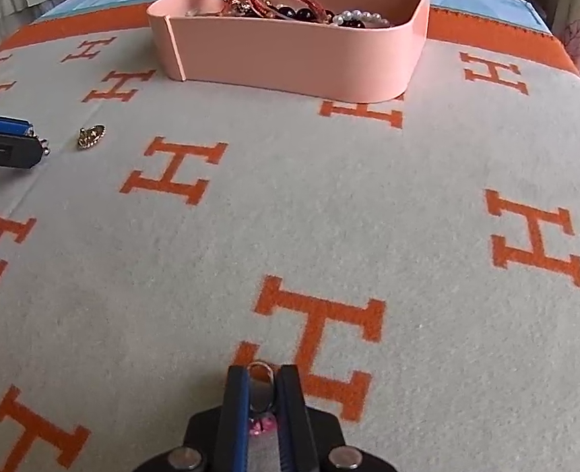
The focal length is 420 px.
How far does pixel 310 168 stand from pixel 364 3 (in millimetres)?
189

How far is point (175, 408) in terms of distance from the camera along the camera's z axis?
0.408 feet

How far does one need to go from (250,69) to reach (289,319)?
0.529 feet

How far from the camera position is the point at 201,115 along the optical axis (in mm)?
229

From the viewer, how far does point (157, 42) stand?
246 mm

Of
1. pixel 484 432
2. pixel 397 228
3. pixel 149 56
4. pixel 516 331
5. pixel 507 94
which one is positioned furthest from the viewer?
pixel 149 56

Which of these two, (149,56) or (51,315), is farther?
(149,56)

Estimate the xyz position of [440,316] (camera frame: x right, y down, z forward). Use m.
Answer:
(0.055, 0.028, 0.140)

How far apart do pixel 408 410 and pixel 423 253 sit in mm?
64

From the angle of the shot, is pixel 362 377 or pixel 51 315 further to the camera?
pixel 51 315

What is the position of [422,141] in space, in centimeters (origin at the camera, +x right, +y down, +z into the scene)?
(6.8, -4.9, 20.1)

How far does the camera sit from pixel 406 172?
0.19 m

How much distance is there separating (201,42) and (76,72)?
0.482 ft

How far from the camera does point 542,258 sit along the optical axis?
0.497 feet

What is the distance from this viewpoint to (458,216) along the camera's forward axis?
16.8 cm

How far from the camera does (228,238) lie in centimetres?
16.9

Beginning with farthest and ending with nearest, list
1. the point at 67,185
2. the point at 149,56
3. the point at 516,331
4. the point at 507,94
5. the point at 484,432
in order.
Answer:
the point at 149,56 > the point at 507,94 > the point at 67,185 > the point at 516,331 > the point at 484,432

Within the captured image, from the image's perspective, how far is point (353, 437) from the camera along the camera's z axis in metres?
0.12

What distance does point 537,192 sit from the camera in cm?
17.6

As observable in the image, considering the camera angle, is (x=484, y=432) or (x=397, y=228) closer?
(x=484, y=432)

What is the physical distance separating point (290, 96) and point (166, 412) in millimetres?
185

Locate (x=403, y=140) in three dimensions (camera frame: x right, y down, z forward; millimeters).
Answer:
(59, -49, 202)

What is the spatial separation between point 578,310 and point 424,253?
0.07 metres
